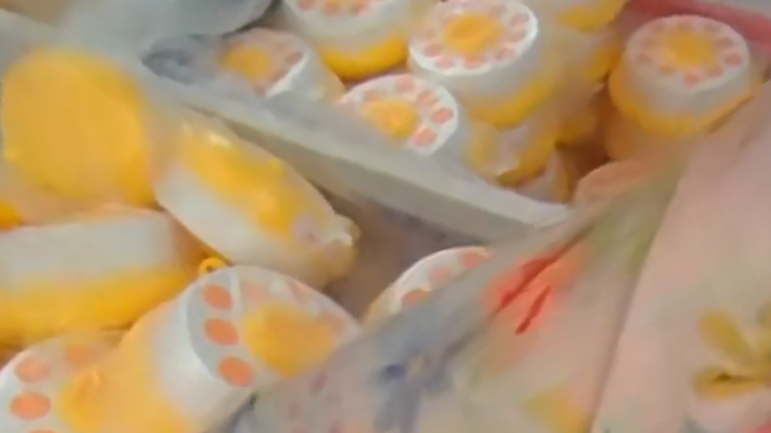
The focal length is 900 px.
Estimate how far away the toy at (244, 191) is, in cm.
72.6
